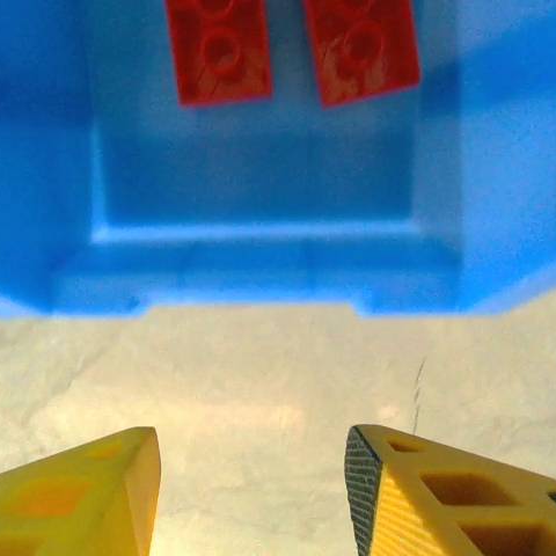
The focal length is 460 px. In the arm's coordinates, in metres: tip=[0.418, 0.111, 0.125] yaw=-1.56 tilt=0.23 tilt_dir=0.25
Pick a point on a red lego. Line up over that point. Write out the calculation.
Red lego: at (219, 35)
Spot straight below the gripper: (265, 301)
Error right in the picture ~ -0.014 m
Error up in the picture ~ 0.099 m
Picture right, in the arm's axes = (cos(yaw), sin(yaw)) = (cos(-1.56), sin(-1.56)) = (0.011, -1.000)
Picture up, in the arm's axes = (-sin(yaw), cos(yaw)) = (1.000, 0.011)
Move = error right * picture right + error up * picture up = -0.014 * (0.011, -1.000) + 0.099 * (1.000, 0.011) = (0.099, 0.015) m
New position = tip + move = (0.418, 0.111) + (0.099, 0.015) = (0.517, 0.126) m
Distance to move = sqrt(0.099**2 + 0.015**2) = 0.100 m
Lined up before the move (within 0.02 m)? 0.100 >= 0.02, so no
